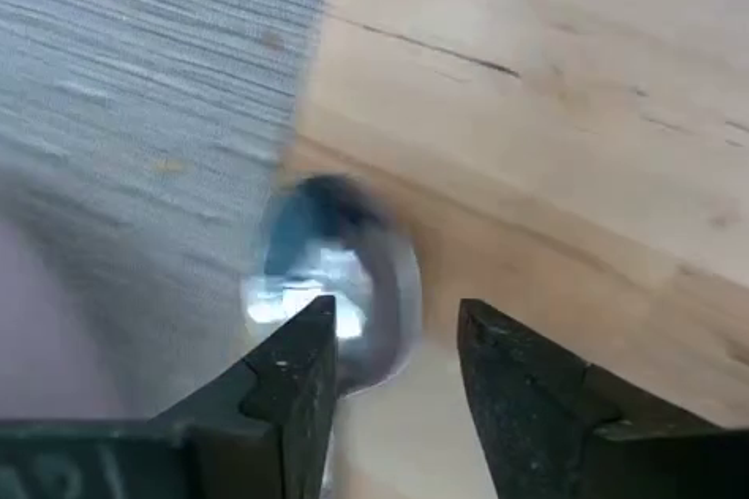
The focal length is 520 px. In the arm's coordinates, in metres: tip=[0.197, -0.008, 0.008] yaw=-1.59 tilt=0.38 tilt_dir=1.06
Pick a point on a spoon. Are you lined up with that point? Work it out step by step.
Spoon: pixel (337, 251)
Spot straight below the gripper: (412, 308)
Error right in the image ≈ -0.016 m
Error up in the image ≈ 0.013 m
Image right, in the arm's axes = (cos(yaw), sin(yaw)) = (cos(-1.59), sin(-1.59)) = (-0.019, -1.000)
Image up, in the arm's axes = (-sin(yaw), cos(yaw)) = (1.000, -0.019)
Move = error right × image right + error up × image up = -0.016 × (-0.019, -1.000) + 0.013 × (1.000, -0.019) = (0.013, 0.016) m
Goal = tip + move = (0.197, -0.008) + (0.013, 0.016) = (0.210, 0.008) m
Length of the move = √(0.013² + 0.016²) = 0.021 m
Lined up (within 0.02 m)? 0.021 ≥ 0.02, so no
